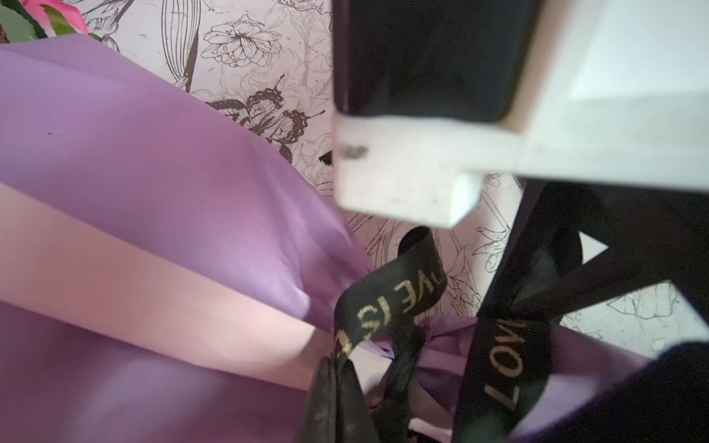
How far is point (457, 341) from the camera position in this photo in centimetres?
12.8

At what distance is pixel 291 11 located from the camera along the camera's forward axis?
0.251 m

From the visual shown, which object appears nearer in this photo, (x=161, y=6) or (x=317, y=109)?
(x=317, y=109)

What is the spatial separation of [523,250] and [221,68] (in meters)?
0.233

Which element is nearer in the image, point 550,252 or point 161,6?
point 550,252

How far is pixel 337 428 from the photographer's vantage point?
0.069 metres

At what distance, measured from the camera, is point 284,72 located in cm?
22.7

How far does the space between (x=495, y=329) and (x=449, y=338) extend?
0.018 meters

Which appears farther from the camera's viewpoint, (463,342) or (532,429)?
(463,342)

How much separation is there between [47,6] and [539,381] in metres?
0.318

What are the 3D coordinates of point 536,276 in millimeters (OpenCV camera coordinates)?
(71, 20, 126)

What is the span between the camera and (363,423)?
0.227 ft

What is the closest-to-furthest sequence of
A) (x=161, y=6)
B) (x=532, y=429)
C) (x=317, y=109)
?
(x=532, y=429)
(x=317, y=109)
(x=161, y=6)

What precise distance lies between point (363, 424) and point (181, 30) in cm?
29.3

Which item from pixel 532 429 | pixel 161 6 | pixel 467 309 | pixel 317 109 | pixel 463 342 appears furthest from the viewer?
pixel 161 6

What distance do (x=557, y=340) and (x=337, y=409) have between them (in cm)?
8.9

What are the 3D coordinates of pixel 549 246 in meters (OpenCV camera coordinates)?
(0.072, 0.008, 0.118)

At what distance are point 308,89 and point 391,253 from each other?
13.2cm

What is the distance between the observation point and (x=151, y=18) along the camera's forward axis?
0.779 feet

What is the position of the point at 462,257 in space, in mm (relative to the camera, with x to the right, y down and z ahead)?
(64, 20, 188)

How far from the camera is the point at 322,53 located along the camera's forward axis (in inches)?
9.32

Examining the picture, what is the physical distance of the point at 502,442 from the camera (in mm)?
103

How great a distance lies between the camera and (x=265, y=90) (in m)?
0.220
